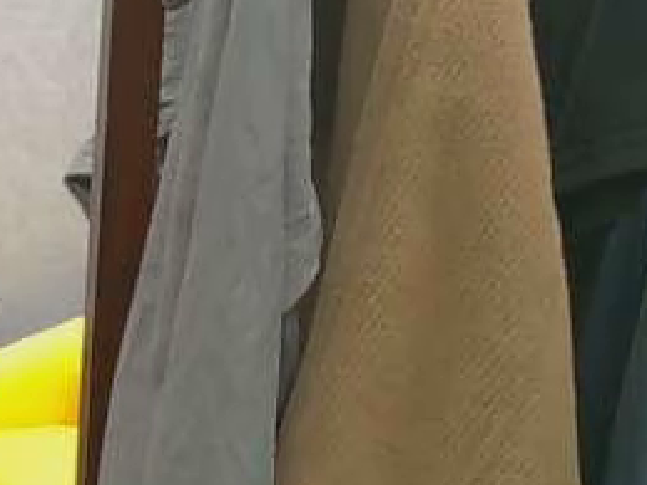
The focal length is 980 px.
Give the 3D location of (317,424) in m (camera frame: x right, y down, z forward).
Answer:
(-0.003, 0.089, 0.475)

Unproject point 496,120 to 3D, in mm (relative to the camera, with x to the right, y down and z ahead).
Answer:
(78, -55, 464)

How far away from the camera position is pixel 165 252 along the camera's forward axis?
46.7cm

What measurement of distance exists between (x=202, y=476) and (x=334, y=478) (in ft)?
0.239

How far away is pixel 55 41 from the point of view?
222.4 centimetres

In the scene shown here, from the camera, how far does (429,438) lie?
1.504ft

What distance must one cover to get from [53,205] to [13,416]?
0.563 metres

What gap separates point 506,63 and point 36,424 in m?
1.657

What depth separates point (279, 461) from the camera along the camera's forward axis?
48.3 cm

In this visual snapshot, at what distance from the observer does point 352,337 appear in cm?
47.4

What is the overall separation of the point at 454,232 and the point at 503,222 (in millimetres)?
23

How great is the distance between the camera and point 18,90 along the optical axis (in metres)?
2.180

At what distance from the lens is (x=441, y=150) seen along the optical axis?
46.8 cm

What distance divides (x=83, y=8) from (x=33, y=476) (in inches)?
43.54

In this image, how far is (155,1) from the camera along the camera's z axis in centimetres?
69.5

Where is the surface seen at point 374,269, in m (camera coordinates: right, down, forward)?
(0.023, 0.014, 0.471)

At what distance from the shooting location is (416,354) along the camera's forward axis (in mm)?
462
